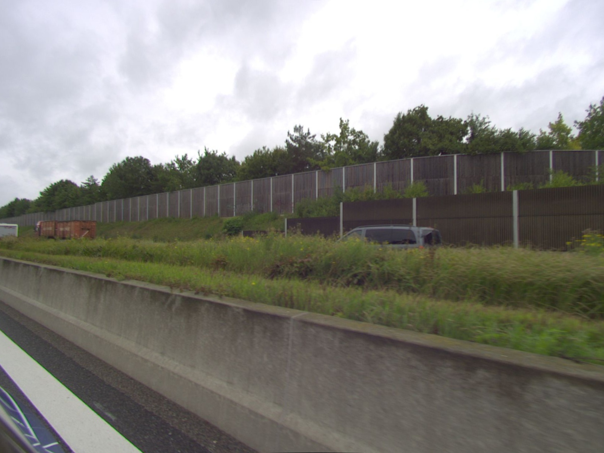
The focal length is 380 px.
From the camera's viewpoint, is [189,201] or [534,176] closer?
[534,176]

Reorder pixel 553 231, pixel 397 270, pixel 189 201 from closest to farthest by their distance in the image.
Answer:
pixel 397 270
pixel 553 231
pixel 189 201

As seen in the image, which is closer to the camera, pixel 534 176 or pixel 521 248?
pixel 521 248

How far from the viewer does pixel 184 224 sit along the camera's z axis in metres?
61.1

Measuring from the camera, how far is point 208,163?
204ft

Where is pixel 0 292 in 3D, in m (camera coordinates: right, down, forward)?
(-6.64, 1.41, 8.61)

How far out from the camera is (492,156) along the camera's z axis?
110 feet

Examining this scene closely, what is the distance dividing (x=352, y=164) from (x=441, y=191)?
35.1ft

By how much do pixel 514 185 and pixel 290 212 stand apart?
82.6 ft

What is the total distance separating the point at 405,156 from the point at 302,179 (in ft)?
44.5

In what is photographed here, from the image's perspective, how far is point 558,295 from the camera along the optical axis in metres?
2.88

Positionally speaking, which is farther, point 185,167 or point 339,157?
point 185,167

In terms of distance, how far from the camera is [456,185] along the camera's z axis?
3446cm

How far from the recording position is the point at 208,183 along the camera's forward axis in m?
63.5

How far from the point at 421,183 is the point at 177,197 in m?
46.6

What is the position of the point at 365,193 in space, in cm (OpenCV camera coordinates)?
(630, -318, 3720)

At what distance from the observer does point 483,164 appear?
33.6 meters

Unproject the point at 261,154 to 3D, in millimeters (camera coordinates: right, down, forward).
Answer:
(-5682, -9681, 52653)

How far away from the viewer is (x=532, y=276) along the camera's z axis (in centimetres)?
303

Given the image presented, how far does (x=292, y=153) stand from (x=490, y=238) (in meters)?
39.2

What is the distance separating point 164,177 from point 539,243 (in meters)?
71.8

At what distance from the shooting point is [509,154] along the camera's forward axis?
33.0 m

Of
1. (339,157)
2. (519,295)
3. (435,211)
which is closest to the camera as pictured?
(519,295)
